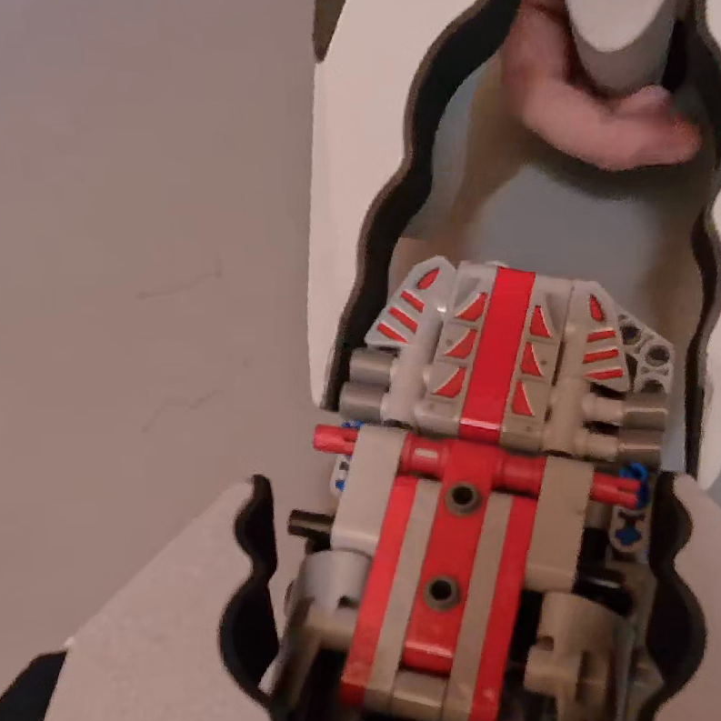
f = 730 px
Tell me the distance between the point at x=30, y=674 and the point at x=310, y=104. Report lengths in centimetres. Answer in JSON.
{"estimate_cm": 23.0}
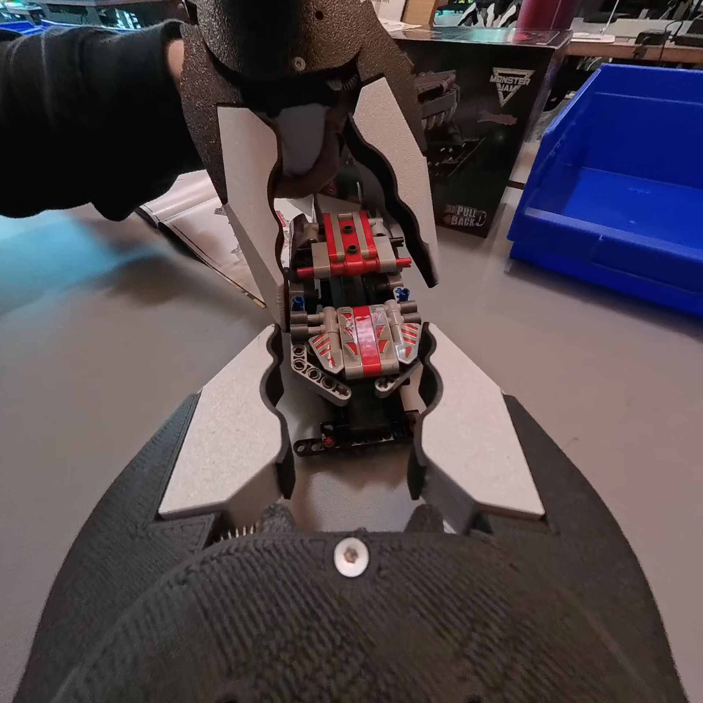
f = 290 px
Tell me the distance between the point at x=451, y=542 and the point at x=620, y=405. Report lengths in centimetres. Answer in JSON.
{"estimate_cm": 20.9}
